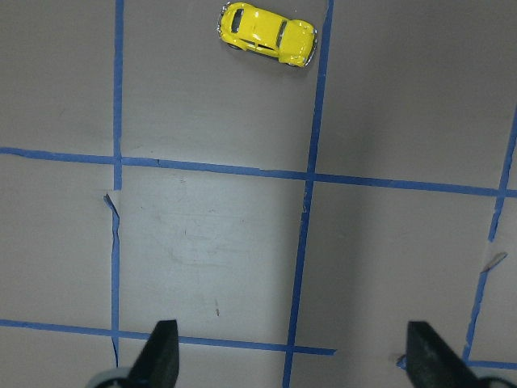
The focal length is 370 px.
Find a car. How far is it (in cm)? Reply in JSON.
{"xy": [252, 28], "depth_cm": 40.8}
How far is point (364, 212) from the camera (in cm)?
47.7
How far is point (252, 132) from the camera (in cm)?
46.1
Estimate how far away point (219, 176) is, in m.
0.471
